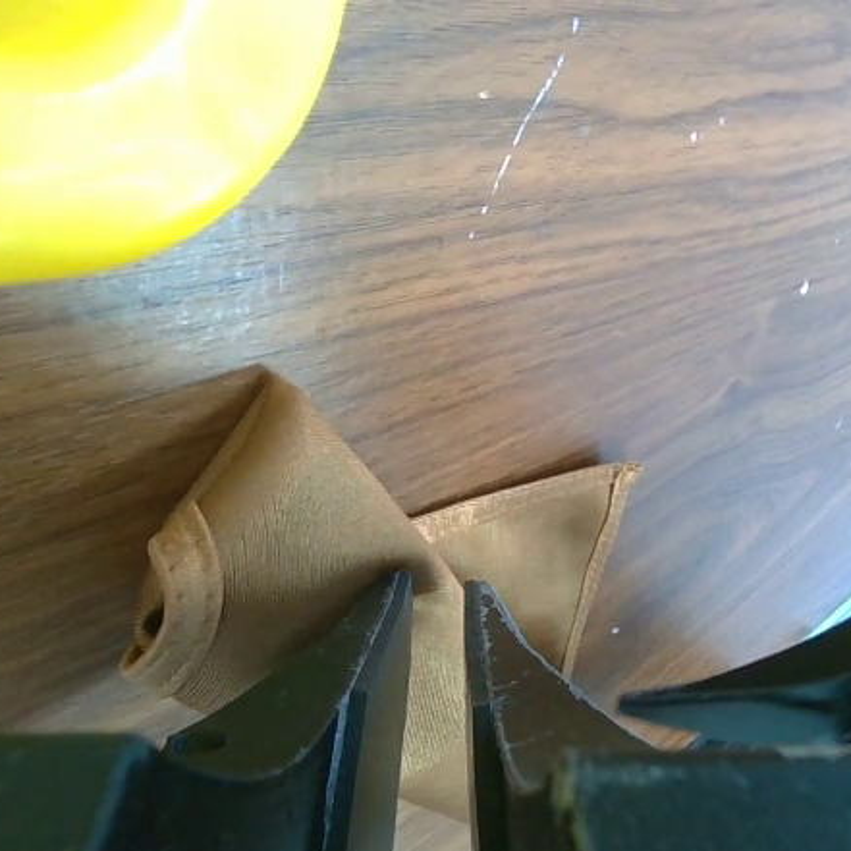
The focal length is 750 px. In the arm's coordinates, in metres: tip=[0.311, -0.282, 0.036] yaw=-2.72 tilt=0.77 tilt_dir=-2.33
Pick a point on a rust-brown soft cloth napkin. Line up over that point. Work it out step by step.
Rust-brown soft cloth napkin: at (286, 525)
Spot straight below the gripper: (391, 558)
Offset right in the image ≈ -0.022 m
Offset up in the image ≈ 0.020 m
Image right, in the arm's axes = (cos(yaw), sin(yaw)) = (cos(-2.72), sin(-2.72)) = (-0.912, -0.409)
Image up, in the arm's axes = (-sin(yaw), cos(yaw)) = (0.409, -0.912)
Move = offset right × image right + offset up × image up = -0.022 × (-0.912, -0.409) + 0.020 × (0.409, -0.912) = (0.028, -0.009) m
Goal = tip + move = (0.311, -0.282) + (0.028, -0.009) = (0.339, -0.291) m
Length of the move = √(0.028² + (-0.009)²) = 0.029 m
Lined up to begin with (within 0.02 m)? 0.029 ≥ 0.02, so no
